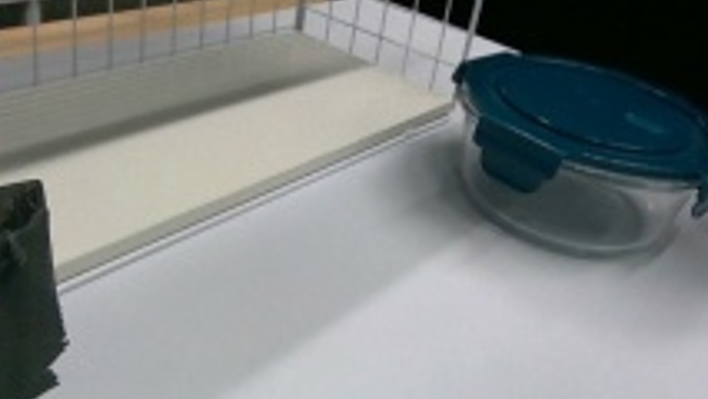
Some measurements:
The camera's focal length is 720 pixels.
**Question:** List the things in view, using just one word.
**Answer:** container

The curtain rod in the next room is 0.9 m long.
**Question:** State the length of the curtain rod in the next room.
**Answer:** The curtain rod is 0.9 m long.

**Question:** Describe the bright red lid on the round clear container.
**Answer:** The lid on the round clear container is blue, not red.

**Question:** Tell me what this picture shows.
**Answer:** A round clear container with a blue lid sits on a white surface beside a wire rack with a pale flat board in it, and a dark object is at the left edge.

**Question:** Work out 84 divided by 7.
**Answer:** It is 12.

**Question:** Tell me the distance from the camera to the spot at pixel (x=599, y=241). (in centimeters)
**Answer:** about 39.4 centimetres

